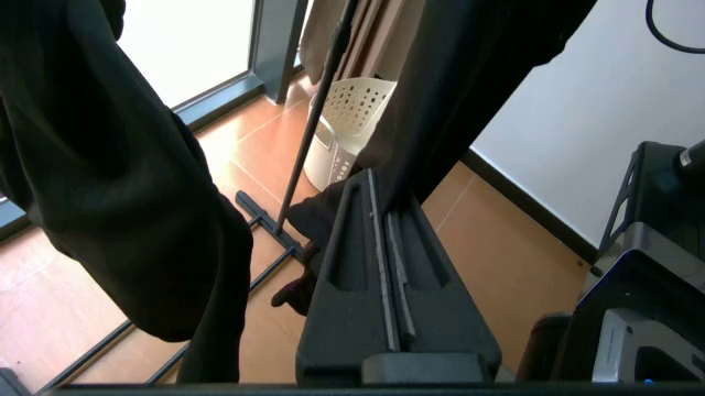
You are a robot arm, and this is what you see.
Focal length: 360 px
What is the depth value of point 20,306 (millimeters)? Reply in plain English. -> I'd estimate 942 mm.
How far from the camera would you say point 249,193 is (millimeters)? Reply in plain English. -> About 1284 mm from the camera.
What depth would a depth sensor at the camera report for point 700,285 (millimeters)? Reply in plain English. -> Looks like 407 mm.
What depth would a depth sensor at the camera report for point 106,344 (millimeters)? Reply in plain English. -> The depth is 940 mm.
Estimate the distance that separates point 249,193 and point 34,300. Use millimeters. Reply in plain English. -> The distance is about 660 mm.
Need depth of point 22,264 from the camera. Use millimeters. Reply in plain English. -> 989 mm from the camera.
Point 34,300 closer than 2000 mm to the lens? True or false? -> True
